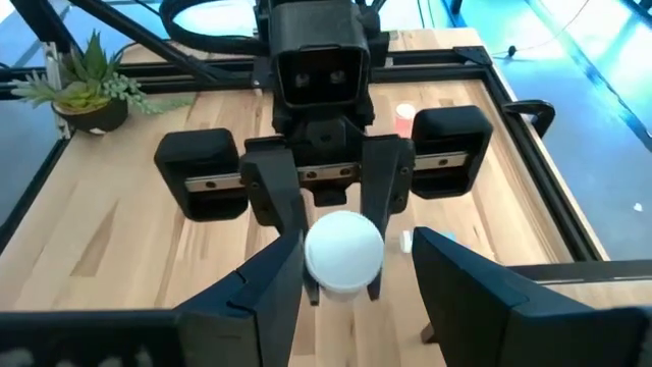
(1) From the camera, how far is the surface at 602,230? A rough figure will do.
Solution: Approximately 54 in.
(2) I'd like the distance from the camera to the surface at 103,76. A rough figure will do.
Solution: Approximately 20 in.
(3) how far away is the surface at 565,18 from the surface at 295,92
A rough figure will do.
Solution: Approximately 120 in.
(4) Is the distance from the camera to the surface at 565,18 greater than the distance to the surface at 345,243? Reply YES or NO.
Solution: YES.
